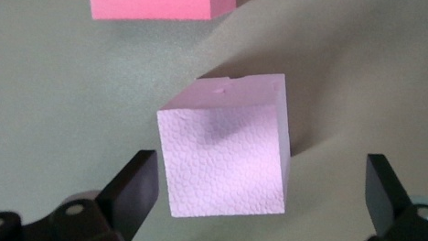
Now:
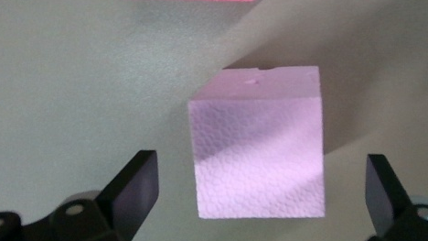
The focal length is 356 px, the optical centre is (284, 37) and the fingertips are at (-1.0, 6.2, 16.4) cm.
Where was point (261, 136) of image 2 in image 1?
[223, 141]
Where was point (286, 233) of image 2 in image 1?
[262, 230]
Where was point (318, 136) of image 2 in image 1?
[275, 140]
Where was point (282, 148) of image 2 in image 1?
[243, 152]
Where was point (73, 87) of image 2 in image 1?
[59, 99]
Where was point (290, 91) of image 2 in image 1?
[251, 99]
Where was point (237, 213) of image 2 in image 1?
[205, 211]
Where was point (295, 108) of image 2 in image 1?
[253, 115]
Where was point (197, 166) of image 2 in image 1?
[167, 169]
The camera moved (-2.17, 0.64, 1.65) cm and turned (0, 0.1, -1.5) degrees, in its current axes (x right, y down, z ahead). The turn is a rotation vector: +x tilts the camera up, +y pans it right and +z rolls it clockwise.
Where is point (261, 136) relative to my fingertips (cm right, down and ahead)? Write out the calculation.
Match in image 1: (223, 141)
Lens distortion: small
Without the rotation = (223, 141) rotated by (0, -0.1, 1.5) degrees = (220, 139)
Parallax in x = 220 − 261 = -41 px
Pixels from centre = 220 − 284 = -64 px
Depth = (focal length × move right − pixels from centre × move ahead) ÷ parallax = (356 × (-2.17) − (-64) × 1.65) ÷ (-41) = (-772.52 − (-105.6)) ÷ (-41) = -666.92 ÷ (-41) = 16.3 cm
Right of the camera = (x − centre x) × depth ÷ focal length = (261 − 284) × 16.3 ÷ 356 = -1.1 cm
Down from the camera = (y − centre y) × depth ÷ focal length = (136 − 37) × 16.3 ÷ 356 = 4.5 cm
Offset = (right, down, depth) − fingertips = (-1.1, 4.5, 16.3) − (-1.0, 6.2, 16.4) = (-0.1, -1.7, -0.1) cm
Between the fingers? maybe
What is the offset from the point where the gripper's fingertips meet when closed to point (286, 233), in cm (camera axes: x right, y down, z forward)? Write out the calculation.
Match in image 1: (262, 230)
Lens distortion: small
Without the rotation = (262, 230) rotated by (0, -0.1, 1.5) degrees = (256, 229)
Parallax in x = 256 − 286 = -30 px
Pixels from centre = 256 − 284 = -28 px
Depth = (focal length × move right − pixels from centre × move ahead) ÷ parallax = (356 × (-2.17) − (-28) × 1.65) ÷ (-30) = (-772.52 − (-46.2)) ÷ (-30) = -726.32 ÷ (-30) = 24.2 cm
Right of the camera = (x − centre x) × depth ÷ focal length = (286 − 284) × 24.2 ÷ 356 = 0.1 cm
Down from the camera = (y − centre y) × depth ÷ focal length = (233 − 37) × 24.2 ÷ 356 = 13.3 cm
Offset = (right, down, depth) − fingertips = (0.1, 13.3, 24.2) − (-1.0, 6.2, 16.4) = (1.1, 7.1, 7.8) cm
Between the fingers? no
